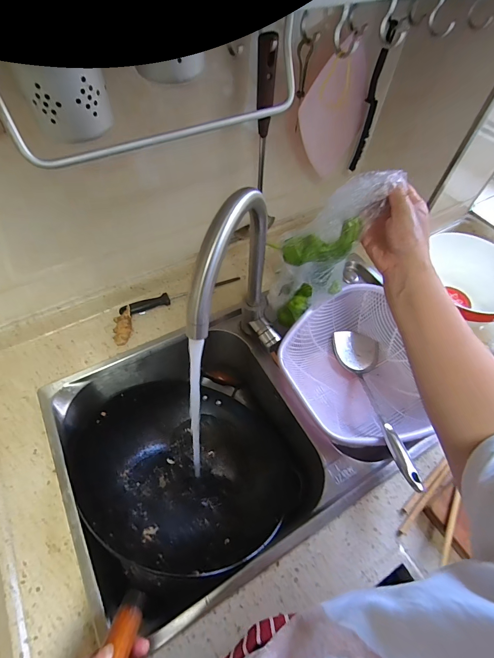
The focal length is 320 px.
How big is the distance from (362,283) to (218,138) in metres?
0.398

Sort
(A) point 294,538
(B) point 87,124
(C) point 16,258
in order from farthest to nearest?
(C) point 16,258, (A) point 294,538, (B) point 87,124

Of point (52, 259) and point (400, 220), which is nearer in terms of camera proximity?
point (400, 220)

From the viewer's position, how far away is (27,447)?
0.494m

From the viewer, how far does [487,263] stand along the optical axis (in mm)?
653

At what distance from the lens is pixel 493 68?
1.532 feet

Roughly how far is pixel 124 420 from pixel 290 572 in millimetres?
365

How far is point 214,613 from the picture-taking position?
392 millimetres

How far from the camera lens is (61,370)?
57.0cm

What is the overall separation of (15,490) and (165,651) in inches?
11.40

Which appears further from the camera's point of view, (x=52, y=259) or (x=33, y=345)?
(x=33, y=345)

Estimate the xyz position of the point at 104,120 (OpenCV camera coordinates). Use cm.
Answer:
(-14.2, -20.8, 32.3)

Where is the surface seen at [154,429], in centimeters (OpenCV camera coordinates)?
(-18.3, 19.9, 64.1)

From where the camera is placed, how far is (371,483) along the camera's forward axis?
47.3 cm

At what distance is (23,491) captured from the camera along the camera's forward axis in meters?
0.461

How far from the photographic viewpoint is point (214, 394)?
0.691 meters

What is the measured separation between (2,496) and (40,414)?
0.118 metres

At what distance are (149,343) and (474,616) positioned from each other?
543 millimetres

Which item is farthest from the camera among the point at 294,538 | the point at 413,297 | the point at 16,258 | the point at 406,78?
the point at 406,78

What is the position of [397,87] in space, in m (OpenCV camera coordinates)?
(0.301, -0.484, 0.648)

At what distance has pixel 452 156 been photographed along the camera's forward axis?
0.560 meters

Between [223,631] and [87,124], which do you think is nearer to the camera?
[87,124]

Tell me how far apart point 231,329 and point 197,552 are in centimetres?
37.0
